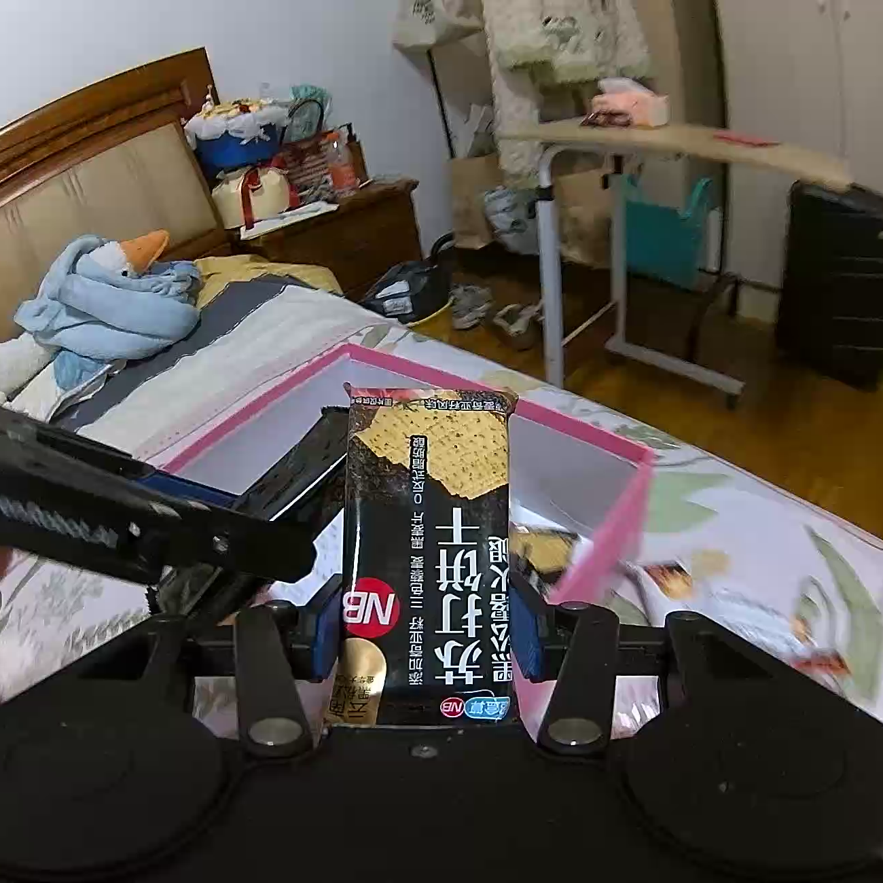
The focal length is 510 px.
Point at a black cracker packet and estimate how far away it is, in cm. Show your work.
Pixel: (426, 516)
Opposite edges: (344, 554), (508, 557)
Size in pixels = sqrt((508 - 344)**2 + (557 - 554)**2) = 164 px
True size ~ 4.4 cm
Depth = focal length * true size / size in pixels = 510 * 4.4 / 164 = 13.7 cm
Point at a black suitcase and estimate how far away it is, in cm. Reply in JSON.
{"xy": [838, 278], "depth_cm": 89.7}
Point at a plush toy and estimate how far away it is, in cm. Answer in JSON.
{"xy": [111, 299], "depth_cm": 74.0}
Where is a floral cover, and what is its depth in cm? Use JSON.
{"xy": [771, 543], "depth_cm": 32.9}
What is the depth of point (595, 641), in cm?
8.5
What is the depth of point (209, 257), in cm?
105.1
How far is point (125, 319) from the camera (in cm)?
75.5
